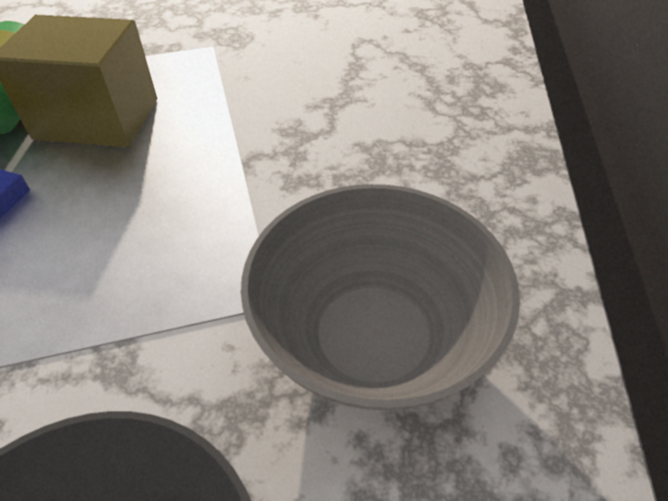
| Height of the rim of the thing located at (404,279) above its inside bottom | 5 cm |
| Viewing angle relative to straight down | 41° |
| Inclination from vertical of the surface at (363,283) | 44° |
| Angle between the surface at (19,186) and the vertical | 0° |
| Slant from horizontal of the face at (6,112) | 86° |
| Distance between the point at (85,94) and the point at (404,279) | 24 cm |
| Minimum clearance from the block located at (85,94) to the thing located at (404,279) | 17 cm |
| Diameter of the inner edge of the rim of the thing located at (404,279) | 12 cm |
